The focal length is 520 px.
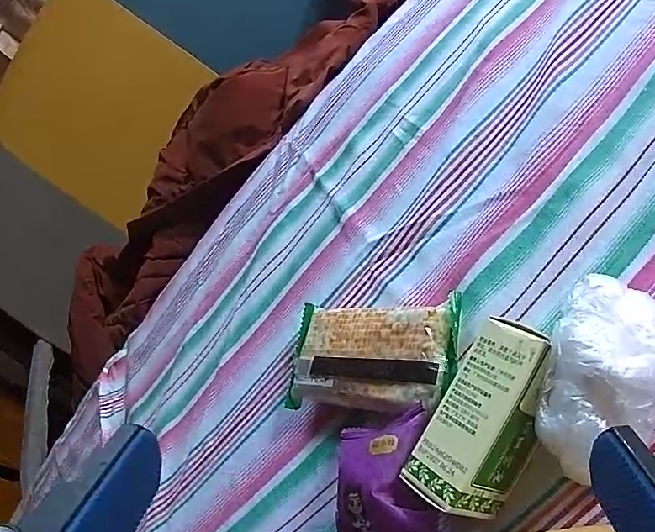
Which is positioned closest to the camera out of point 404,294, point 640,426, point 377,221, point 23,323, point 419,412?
point 640,426

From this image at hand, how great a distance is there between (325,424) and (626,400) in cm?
17.2

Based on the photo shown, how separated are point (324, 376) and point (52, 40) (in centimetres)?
93.7

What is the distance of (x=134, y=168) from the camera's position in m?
0.97

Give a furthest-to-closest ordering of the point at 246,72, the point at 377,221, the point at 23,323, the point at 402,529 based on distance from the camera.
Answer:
the point at 23,323, the point at 246,72, the point at 377,221, the point at 402,529

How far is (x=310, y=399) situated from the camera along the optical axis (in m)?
0.27

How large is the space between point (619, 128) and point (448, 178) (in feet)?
0.33

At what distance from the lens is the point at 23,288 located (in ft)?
3.49

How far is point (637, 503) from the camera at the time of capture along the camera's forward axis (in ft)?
0.26

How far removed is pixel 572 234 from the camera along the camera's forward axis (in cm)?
21.1

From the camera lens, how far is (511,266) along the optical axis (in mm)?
230

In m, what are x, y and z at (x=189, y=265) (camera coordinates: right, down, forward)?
(-0.138, -0.001, 0.508)

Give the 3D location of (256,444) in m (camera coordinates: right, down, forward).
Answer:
(-0.046, 0.111, 0.310)

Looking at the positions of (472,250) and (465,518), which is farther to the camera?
(472,250)

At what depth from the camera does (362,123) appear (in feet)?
1.25

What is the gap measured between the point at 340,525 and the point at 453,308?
11.1cm

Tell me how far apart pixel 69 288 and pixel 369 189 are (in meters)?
0.96

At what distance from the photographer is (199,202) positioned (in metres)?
0.57

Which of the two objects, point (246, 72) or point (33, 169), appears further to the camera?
point (33, 169)

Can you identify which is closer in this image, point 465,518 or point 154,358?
point 465,518

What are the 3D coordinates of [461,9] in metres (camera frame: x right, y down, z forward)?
(0.099, -0.198, 0.354)

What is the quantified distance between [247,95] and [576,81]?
0.41 meters

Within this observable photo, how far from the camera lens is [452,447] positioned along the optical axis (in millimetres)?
174
